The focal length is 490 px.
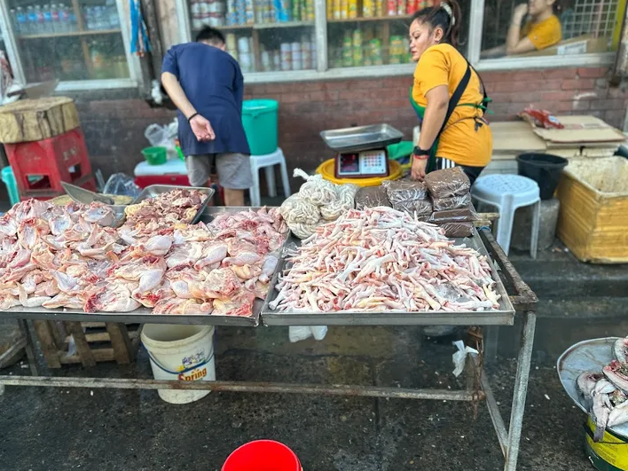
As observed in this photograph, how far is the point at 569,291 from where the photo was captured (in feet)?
15.2

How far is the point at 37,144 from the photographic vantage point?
5.22 m

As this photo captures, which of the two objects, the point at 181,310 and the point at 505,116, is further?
the point at 505,116

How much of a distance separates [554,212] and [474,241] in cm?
254

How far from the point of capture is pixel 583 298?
465 cm

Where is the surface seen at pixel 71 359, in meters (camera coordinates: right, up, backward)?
(-1.97, -1.01, -3.93)

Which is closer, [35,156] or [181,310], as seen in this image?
[181,310]

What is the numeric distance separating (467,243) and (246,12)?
4680mm

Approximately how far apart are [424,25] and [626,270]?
9.62ft

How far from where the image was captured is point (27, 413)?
3518mm

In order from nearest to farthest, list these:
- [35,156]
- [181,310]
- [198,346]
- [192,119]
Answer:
[181,310] < [198,346] < [192,119] < [35,156]

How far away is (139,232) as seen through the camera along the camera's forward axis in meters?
3.19

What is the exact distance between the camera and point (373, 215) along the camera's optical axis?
2.79 meters

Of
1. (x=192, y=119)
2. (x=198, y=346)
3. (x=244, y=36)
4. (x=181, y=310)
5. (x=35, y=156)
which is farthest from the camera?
(x=244, y=36)

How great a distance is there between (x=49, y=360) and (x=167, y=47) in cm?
405

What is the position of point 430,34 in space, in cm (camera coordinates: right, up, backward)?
(89, 154, -383)

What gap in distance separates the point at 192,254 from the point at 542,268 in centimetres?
347

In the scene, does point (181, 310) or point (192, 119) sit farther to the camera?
point (192, 119)

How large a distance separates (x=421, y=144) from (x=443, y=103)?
0.34 metres

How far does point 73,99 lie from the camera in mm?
6178

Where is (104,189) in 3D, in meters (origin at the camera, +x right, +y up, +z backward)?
(-2.63, 0.58, -6.14)

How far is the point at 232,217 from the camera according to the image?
330cm

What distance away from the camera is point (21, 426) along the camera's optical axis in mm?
3408
